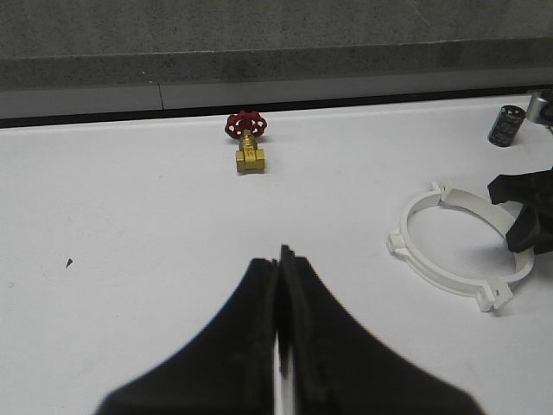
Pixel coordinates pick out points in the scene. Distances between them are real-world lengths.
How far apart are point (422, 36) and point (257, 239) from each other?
0.35 m

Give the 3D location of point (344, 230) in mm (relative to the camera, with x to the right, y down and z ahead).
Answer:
(71, 45, 451)

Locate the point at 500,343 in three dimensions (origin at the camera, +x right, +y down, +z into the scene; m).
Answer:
(0.190, 0.132, 0.363)

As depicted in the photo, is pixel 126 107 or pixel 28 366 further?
pixel 126 107

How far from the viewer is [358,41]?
55.0 cm

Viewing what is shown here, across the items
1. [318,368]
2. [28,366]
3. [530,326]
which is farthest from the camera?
[530,326]

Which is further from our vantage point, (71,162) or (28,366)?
(71,162)

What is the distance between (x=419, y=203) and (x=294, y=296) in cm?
39.8

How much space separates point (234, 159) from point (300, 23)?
21.3 cm

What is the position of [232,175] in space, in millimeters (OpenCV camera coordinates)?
(-53, -15, 505)

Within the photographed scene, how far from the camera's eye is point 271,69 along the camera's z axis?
21.87 inches

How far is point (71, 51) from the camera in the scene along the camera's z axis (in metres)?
0.51

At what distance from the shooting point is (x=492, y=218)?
1.503ft

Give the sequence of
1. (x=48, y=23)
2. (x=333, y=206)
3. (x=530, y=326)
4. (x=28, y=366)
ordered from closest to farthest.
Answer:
1. (x=28, y=366)
2. (x=530, y=326)
3. (x=333, y=206)
4. (x=48, y=23)

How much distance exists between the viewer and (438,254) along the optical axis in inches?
16.95

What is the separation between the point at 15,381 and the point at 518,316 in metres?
0.42

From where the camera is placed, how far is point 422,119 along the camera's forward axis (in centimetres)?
59.2

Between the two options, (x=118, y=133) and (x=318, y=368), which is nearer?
(x=318, y=368)

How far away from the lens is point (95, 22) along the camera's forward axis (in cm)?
55.6

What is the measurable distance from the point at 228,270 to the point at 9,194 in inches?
10.55

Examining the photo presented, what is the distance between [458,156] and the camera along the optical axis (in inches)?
21.26

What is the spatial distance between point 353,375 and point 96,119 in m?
0.58

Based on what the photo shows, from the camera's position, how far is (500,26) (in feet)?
1.88
